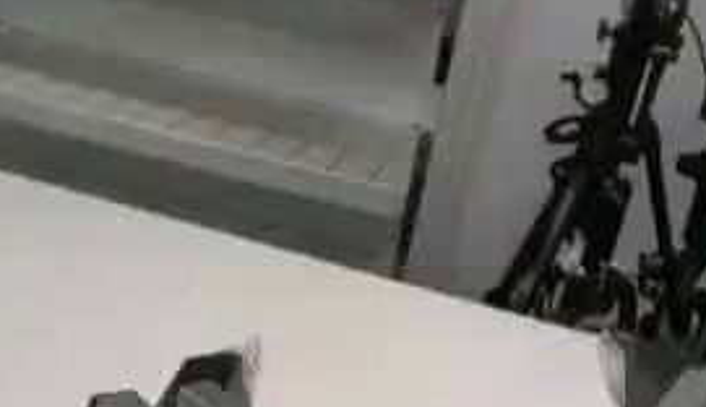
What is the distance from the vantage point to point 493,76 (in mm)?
1560

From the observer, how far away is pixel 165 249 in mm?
645

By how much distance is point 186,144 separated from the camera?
1180mm

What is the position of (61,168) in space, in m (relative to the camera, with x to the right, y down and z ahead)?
(-0.530, -0.066, 1.621)

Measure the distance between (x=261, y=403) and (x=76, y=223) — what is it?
0.846 feet

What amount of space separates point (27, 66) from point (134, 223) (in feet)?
2.748

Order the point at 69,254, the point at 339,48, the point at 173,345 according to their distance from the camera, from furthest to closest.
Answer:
the point at 339,48 → the point at 69,254 → the point at 173,345

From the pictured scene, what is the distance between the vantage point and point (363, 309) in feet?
2.014

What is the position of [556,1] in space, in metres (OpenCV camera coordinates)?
(0.369, -0.365, 1.530)

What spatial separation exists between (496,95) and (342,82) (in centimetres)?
29.4

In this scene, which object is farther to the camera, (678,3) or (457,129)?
(457,129)

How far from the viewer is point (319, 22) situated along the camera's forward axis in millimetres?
1473

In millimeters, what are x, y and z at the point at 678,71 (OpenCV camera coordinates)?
(586, -236, 1503)

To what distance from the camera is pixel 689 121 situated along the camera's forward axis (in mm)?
1498

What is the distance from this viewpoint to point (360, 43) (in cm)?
146.5

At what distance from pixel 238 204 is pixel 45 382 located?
1.102 m

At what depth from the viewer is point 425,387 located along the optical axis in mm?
527

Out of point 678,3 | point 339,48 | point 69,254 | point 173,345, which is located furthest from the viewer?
point 339,48

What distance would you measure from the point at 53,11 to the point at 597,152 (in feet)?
3.331

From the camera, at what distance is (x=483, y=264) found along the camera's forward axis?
166.3 cm

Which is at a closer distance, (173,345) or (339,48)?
(173,345)

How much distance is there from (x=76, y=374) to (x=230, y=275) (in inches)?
6.63

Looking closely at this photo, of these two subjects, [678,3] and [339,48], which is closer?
[678,3]
